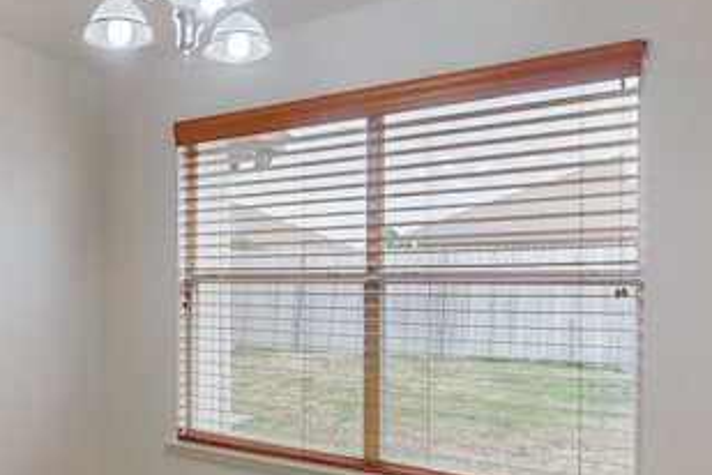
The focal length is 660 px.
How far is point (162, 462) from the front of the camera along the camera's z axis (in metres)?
2.96

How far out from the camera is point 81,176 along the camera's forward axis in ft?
10.2

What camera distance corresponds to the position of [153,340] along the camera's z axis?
9.92ft

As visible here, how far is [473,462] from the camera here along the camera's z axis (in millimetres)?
2349

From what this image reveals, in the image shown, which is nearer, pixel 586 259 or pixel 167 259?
pixel 586 259

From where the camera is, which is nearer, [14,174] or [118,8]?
[118,8]

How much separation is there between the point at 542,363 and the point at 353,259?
0.80 m

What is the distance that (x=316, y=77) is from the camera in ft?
8.83

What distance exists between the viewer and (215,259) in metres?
2.92

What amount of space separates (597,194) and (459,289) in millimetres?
554

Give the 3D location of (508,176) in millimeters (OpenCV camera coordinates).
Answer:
(509, -203, 2338)

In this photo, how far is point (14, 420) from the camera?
108 inches

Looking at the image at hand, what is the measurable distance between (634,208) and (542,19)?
70 cm

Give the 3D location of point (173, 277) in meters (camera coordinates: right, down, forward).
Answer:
(-0.86, 0.19, 2.98)

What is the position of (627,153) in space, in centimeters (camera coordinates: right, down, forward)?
(84, -26, 218)

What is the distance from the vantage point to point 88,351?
3115 mm

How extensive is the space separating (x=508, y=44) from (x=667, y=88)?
52cm

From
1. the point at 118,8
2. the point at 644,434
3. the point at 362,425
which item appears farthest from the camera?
the point at 362,425

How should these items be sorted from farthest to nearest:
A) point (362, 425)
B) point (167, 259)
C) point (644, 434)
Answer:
point (167, 259) > point (362, 425) > point (644, 434)

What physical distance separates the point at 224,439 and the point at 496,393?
4.05 feet

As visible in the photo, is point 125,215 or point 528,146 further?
point 125,215

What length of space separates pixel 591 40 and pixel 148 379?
2317 millimetres

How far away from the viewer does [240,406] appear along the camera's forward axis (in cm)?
283
